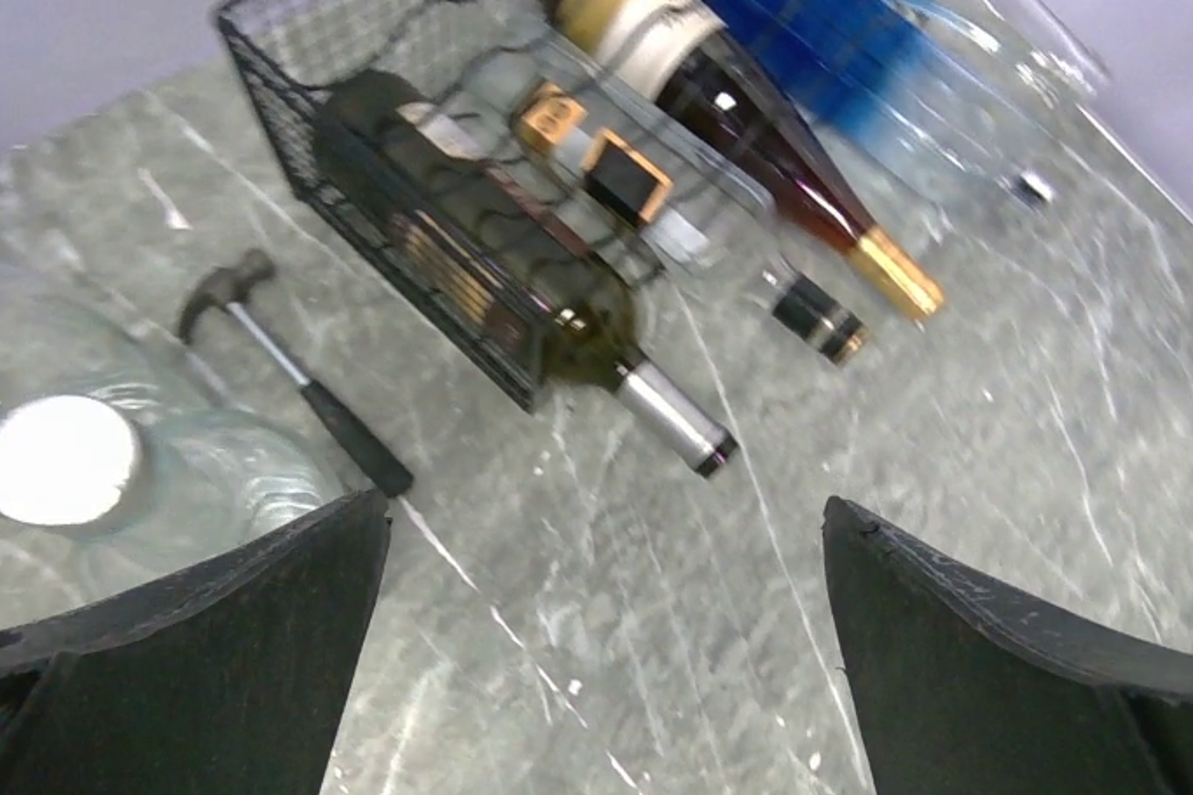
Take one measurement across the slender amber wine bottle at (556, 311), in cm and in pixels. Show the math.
Physical span ≈ 28.7 cm
Opposite edges: (326, 100), (722, 464)
Span in pixels = √((722 - 326)² + (464 - 100)²) = 538 px
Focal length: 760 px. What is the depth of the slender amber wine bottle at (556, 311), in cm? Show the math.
Distance from the camera = focal length × physical span / span in pixels = 760 × 28.7 / 538 = 40.5 cm
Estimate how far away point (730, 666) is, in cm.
42.9
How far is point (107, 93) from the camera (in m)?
0.451
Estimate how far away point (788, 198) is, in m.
0.476
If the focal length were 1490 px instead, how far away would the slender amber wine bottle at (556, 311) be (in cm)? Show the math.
Distance from the camera = focal length × physical span / span in pixels = 1490 × 28.7 / 538 = 79.5 cm
